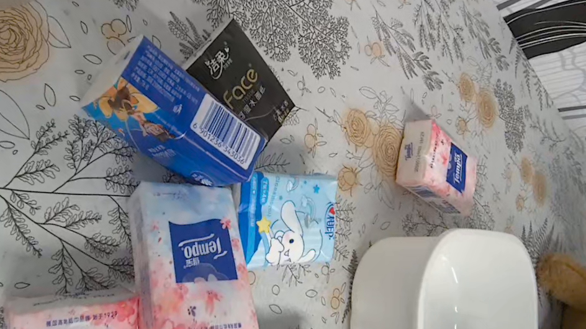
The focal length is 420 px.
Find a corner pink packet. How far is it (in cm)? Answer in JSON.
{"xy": [187, 249], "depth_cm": 19.4}
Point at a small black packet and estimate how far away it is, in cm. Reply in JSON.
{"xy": [228, 66], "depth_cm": 22.9}
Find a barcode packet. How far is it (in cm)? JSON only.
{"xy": [146, 97], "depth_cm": 17.4}
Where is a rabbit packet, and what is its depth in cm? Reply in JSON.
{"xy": [287, 206], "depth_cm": 24.0}
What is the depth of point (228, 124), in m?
0.196
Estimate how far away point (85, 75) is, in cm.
20.8
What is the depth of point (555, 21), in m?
0.465
